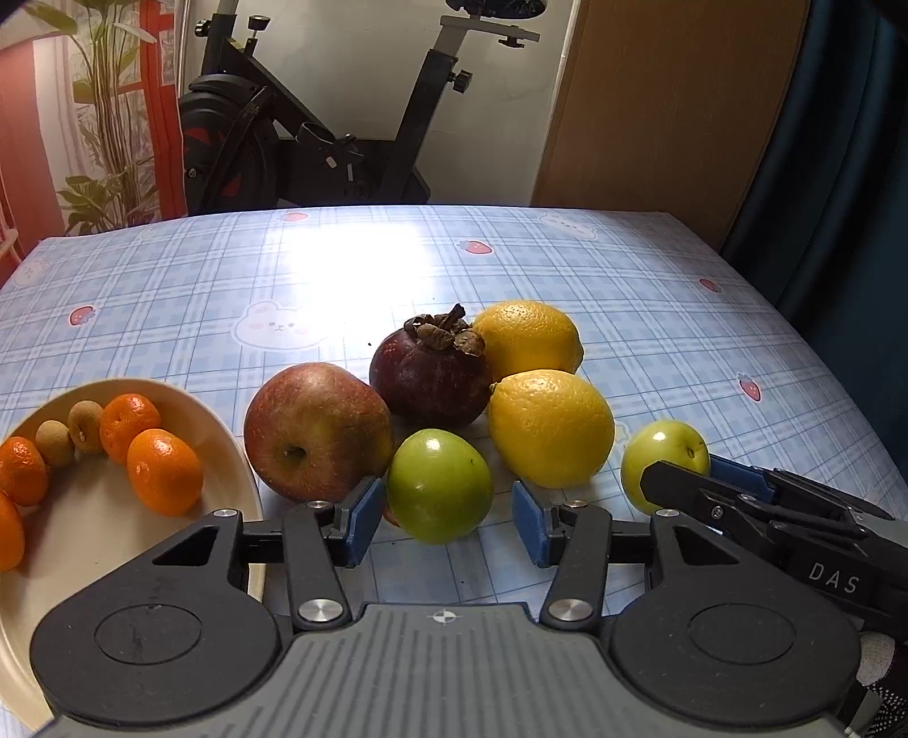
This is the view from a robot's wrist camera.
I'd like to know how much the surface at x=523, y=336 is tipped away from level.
34°
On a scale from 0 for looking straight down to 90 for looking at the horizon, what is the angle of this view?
45°
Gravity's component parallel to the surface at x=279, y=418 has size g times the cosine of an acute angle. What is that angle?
51°
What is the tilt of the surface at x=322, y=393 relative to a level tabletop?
8°
